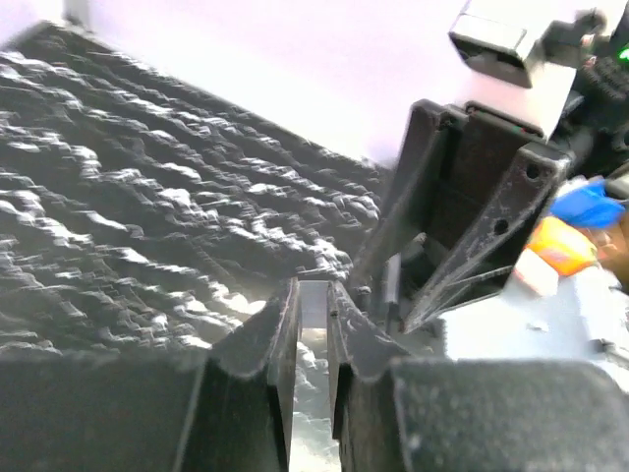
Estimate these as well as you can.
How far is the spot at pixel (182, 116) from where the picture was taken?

approx. 69.4 centimeters

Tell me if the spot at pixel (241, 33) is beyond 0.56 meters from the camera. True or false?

true

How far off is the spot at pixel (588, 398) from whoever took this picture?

approx. 3.1 centimeters

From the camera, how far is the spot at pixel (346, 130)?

approx. 84.6 centimeters

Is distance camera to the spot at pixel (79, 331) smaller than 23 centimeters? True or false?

false

